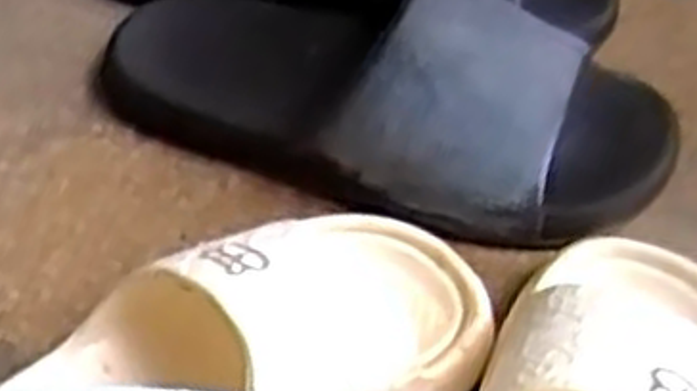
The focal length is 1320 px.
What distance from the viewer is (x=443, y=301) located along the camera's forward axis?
0.547 meters

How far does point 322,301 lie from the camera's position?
0.506m

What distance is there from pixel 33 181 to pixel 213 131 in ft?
0.291

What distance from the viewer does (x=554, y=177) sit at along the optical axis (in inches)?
22.95

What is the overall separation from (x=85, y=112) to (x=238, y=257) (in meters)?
0.171

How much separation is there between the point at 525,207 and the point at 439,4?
3.77 inches

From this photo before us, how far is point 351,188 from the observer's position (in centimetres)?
58.6

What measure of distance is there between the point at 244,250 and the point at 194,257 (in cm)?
2.0

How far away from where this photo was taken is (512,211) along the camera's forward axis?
1.881 ft

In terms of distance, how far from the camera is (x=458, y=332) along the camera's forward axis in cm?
53.3

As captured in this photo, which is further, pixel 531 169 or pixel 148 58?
pixel 148 58

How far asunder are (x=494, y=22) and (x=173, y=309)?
0.677 feet

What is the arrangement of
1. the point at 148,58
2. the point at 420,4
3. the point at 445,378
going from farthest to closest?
the point at 148,58 > the point at 420,4 > the point at 445,378

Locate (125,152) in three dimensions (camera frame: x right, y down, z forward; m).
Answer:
(-0.106, -0.020, 0.621)

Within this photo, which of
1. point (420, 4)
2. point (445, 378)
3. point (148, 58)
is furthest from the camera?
point (148, 58)

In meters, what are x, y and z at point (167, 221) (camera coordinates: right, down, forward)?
(-0.081, 0.012, 0.588)

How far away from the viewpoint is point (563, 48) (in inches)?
23.60

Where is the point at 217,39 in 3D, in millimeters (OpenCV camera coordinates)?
(-64, -76, 640)

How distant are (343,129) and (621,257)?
0.128m

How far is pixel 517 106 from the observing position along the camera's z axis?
0.569 metres

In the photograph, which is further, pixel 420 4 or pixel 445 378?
pixel 420 4

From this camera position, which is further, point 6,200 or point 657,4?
point 657,4

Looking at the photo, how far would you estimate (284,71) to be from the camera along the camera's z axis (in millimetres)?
619
